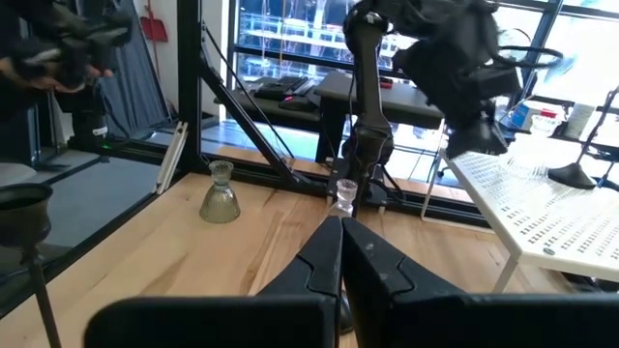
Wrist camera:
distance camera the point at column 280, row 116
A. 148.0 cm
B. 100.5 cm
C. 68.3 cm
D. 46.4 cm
B.
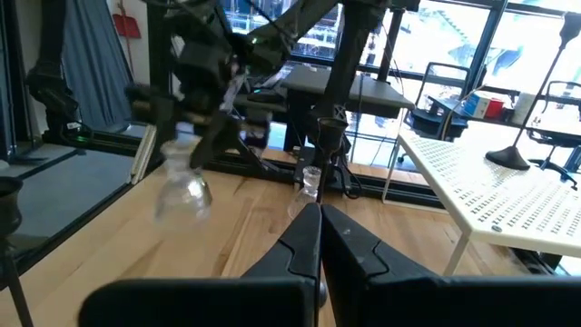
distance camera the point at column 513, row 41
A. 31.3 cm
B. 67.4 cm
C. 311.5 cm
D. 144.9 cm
C.
